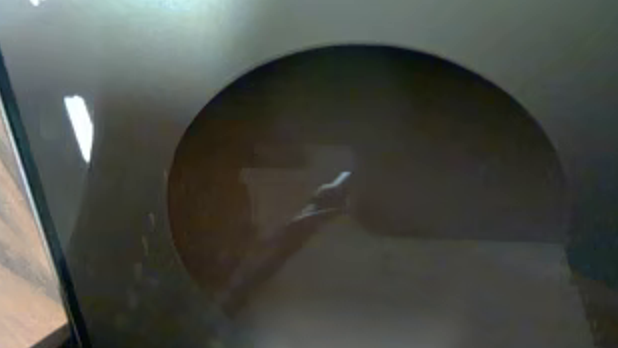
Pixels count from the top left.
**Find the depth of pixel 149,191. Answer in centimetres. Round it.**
roughly 8 centimetres

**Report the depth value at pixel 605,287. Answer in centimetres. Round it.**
roughly 8 centimetres

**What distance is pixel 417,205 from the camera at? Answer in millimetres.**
roughly 77 millimetres

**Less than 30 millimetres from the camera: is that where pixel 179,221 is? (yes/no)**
no

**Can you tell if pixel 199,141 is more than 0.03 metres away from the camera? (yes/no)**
yes

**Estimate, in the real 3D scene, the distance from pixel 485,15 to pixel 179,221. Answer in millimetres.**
roughly 44 millimetres

